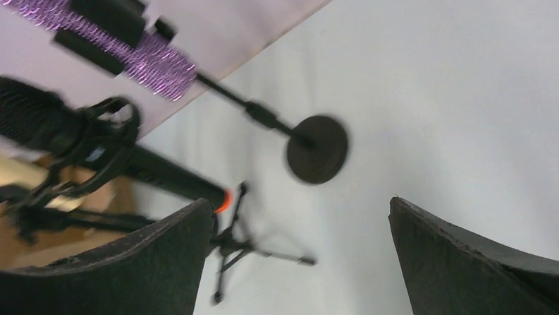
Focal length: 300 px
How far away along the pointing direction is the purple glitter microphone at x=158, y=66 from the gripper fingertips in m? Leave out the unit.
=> 0.116
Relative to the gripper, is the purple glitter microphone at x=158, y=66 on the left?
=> yes
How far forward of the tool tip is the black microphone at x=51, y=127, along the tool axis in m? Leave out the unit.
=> 0.077
